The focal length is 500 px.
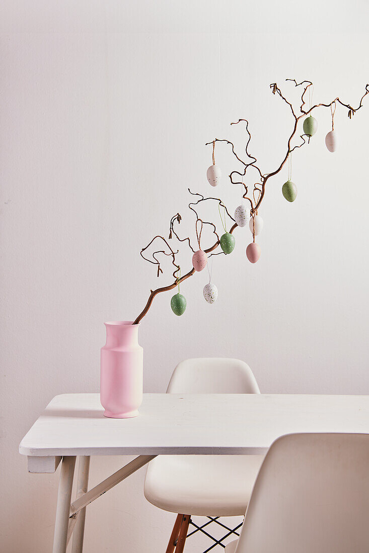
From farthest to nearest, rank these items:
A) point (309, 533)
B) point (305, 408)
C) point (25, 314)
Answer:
point (25, 314) > point (305, 408) > point (309, 533)

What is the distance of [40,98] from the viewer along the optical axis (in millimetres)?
2023

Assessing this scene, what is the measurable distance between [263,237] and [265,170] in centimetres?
28

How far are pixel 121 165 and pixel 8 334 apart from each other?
82 centimetres

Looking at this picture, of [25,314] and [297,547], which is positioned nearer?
[297,547]

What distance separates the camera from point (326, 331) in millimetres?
2078

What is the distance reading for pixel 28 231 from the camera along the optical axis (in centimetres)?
201

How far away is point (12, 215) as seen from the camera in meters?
2.01

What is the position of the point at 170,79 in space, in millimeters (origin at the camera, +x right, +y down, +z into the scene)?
(-56, -808, 2055)

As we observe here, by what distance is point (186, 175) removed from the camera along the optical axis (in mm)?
2053

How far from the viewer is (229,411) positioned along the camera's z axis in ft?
4.48

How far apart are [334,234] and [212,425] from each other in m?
1.16

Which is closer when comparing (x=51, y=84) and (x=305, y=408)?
(x=305, y=408)

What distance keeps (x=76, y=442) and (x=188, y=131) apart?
4.57 ft

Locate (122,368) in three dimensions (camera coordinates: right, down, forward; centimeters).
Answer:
(-16, 24, 128)

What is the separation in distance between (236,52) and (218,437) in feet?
5.25

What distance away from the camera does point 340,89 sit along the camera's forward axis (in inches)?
82.3

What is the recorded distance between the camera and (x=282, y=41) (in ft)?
6.82

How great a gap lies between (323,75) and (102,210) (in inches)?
42.4

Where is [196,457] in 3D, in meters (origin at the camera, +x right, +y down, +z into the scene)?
(0.04, 0.60, 1.66)

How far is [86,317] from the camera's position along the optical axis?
2.02 meters

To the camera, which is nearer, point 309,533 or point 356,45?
point 309,533

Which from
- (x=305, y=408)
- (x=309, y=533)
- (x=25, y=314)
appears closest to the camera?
(x=309, y=533)
